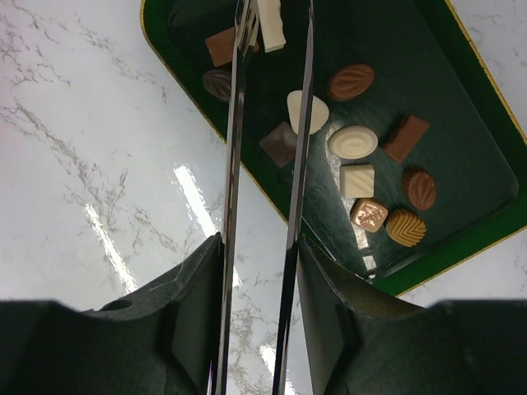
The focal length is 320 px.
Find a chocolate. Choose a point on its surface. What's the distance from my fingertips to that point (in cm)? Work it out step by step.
Where the fingertips would meet: at (257, 243), depth ~ 14.9 cm
Chocolate: at (412, 127), depth ~ 23.7 cm
Forward = object depth - fingertip depth = 23.7 - 14.9 = 8.8 cm
Right of the fingertips ~ 11.4 cm
Down from the fingertips ~ -7.3 cm
Total distance = sqrt(forward**2 + right**2 + down**2) = sqrt(8.8**2 + 11.4**2 + (-7.3)**2) = 16.1 cm
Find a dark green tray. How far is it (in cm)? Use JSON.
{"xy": [432, 77], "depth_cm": 24.5}
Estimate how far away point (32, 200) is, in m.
0.313
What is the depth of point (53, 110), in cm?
28.5
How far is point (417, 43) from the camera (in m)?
0.239
